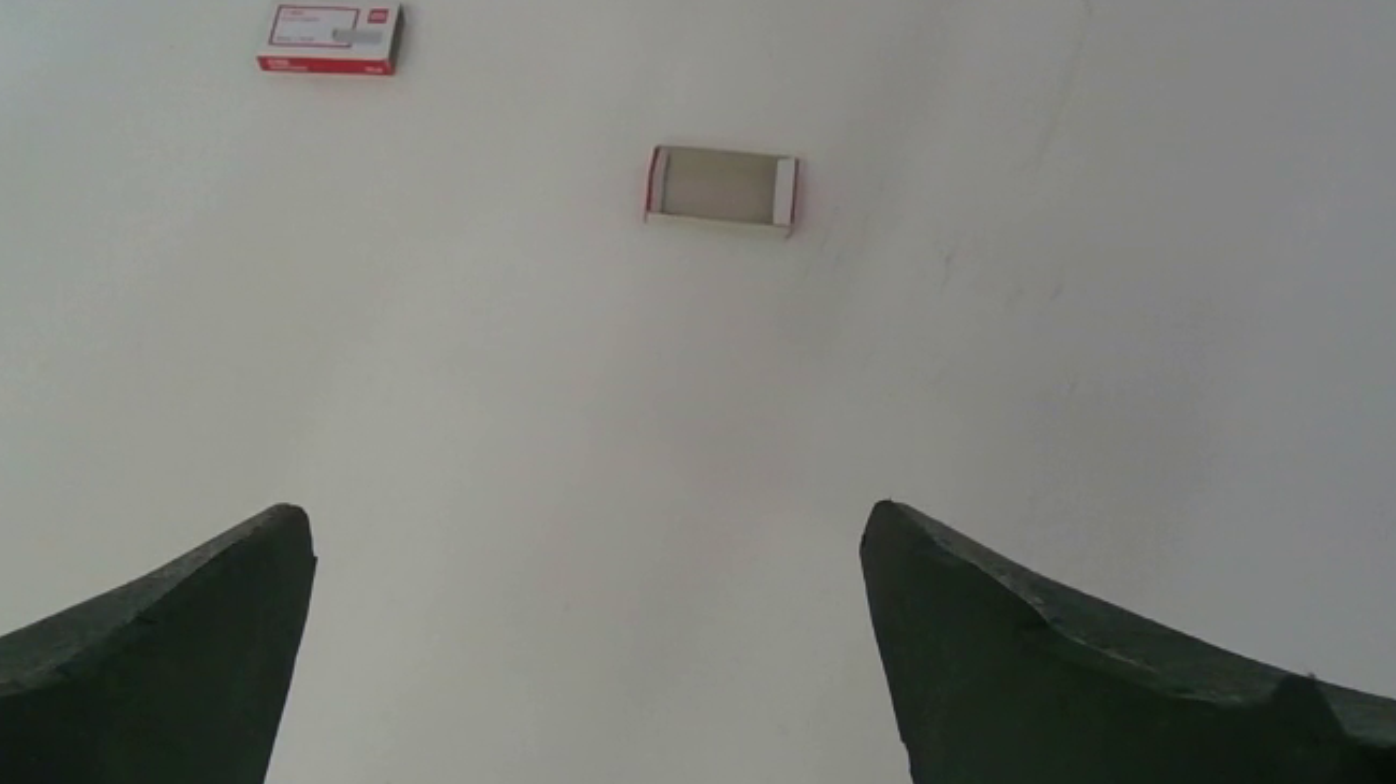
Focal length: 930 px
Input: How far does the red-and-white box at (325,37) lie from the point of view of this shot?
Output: 460 mm
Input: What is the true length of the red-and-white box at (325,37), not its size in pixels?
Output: 68 mm
